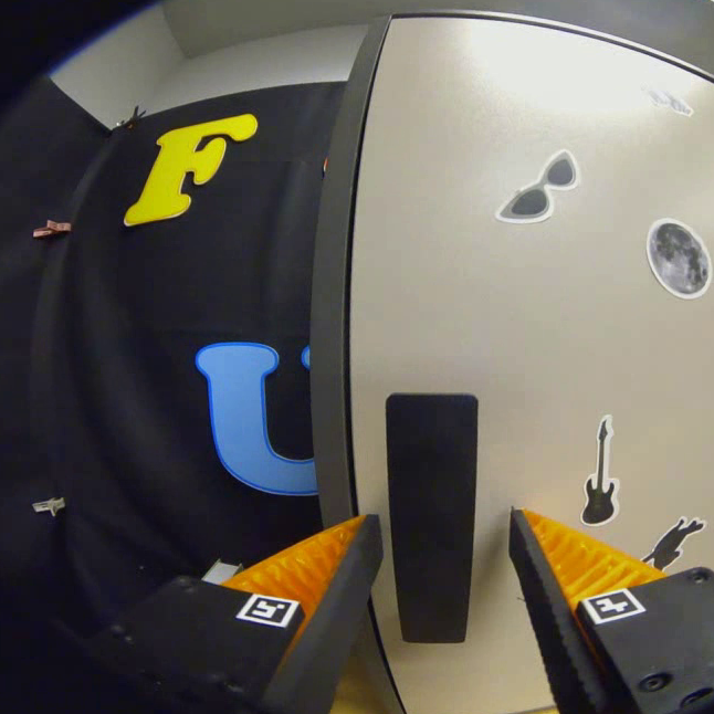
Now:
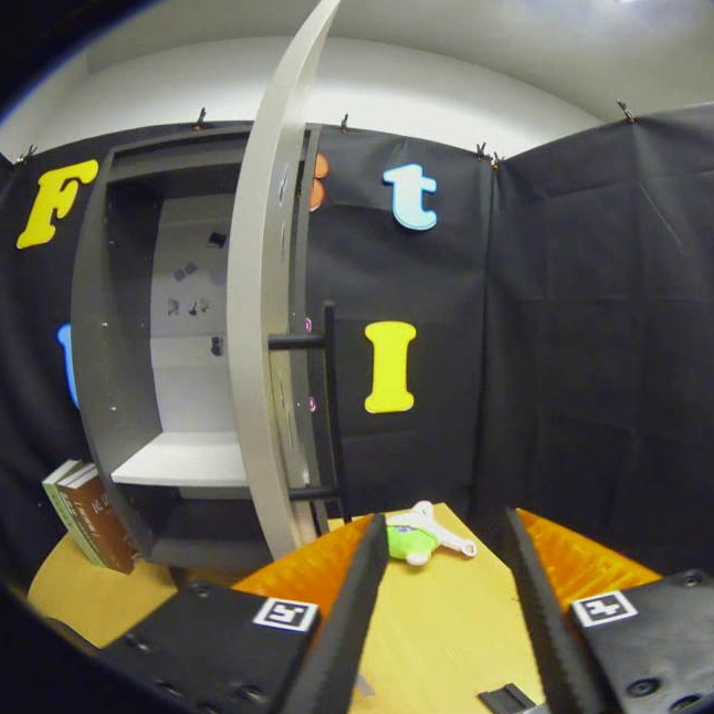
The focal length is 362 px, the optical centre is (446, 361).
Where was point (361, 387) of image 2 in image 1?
hidden
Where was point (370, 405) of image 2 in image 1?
hidden
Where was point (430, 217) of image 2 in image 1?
hidden
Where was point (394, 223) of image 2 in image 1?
hidden
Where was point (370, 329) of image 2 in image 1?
hidden
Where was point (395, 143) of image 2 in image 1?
hidden
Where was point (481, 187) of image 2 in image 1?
out of view
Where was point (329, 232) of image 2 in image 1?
hidden
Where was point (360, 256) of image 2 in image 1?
hidden
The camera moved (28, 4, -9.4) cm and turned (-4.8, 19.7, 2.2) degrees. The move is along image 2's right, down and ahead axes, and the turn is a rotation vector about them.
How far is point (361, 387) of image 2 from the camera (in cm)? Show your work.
Match in image 1: hidden, so can't triangulate
Estimated depth ~ 111.6 cm
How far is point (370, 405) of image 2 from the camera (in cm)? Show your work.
Match in image 1: hidden, so can't triangulate
Estimated depth ~ 113.5 cm
